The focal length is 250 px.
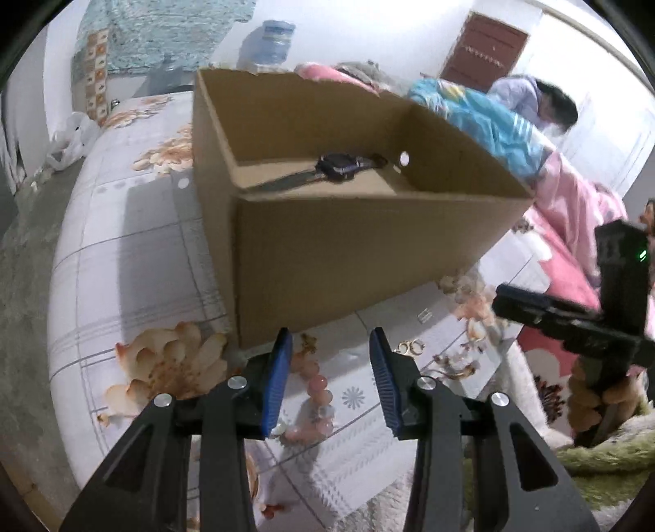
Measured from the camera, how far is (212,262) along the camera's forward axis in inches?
6.79

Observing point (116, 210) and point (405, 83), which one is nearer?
point (116, 210)

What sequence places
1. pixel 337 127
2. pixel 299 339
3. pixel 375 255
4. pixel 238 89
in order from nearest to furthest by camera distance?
pixel 375 255 < pixel 299 339 < pixel 238 89 < pixel 337 127

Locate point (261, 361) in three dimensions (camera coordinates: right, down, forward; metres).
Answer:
(-0.026, 0.033, 0.092)

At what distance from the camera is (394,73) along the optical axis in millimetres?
1970

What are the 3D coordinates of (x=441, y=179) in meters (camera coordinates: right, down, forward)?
(0.155, -0.131, 0.299)

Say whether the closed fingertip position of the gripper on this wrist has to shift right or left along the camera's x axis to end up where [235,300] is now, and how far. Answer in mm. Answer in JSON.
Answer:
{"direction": "left", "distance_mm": 36}

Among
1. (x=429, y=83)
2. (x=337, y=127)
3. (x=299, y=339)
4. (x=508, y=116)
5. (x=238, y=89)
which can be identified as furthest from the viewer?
(x=429, y=83)

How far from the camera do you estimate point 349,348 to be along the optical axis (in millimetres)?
167

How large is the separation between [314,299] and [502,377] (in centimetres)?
22.9

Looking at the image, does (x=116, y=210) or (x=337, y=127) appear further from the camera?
(x=337, y=127)

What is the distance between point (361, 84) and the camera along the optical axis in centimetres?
63.7

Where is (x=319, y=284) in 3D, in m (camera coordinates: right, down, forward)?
(-0.004, 0.004, 0.113)

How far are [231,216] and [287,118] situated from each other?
0.238m

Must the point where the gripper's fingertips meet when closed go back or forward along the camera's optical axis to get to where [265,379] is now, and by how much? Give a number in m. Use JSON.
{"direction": "back", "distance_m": 0.051}

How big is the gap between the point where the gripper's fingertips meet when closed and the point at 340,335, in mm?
41

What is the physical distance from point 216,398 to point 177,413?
0.016 m

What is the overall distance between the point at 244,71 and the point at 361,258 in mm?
219

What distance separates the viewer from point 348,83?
229 millimetres

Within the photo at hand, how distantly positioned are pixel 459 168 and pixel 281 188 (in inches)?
8.84

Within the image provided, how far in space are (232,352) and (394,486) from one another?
156mm

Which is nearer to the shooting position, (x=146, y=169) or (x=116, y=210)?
(x=116, y=210)

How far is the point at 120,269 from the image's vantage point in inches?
5.58

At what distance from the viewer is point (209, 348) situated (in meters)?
0.137

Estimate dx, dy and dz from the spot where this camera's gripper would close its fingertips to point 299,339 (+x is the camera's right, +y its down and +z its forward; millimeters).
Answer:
(-18, 6, 29)

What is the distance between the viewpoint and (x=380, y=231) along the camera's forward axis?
9.6cm

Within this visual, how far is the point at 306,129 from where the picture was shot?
0.261 meters
